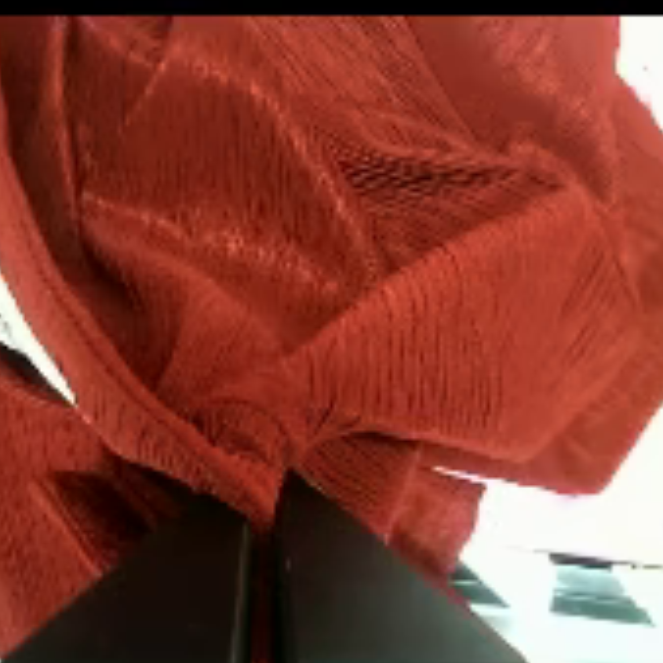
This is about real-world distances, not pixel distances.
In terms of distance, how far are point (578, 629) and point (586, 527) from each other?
1.80 inches

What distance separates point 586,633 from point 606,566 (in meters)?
0.03

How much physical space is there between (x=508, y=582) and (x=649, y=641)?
6.0 centimetres

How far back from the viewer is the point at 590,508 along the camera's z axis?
352 mm

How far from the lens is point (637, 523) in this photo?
0.35m

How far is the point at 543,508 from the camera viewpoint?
1.163 feet

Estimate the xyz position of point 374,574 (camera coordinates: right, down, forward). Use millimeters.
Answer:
(9, 48, 175)

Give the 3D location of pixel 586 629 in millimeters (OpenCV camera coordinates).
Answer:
(103, 121, 367)

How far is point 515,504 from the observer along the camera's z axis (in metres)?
0.35

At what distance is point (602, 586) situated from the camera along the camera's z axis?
36.2cm

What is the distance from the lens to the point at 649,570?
0.36m

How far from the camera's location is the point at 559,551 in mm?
361

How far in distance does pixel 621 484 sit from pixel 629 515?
15 mm

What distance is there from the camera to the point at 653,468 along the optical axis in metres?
0.35

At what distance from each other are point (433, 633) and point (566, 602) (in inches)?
9.35

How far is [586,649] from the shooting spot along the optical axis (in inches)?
14.54

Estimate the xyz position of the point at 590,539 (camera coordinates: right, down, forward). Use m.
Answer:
(0.101, 0.082, 0.358)
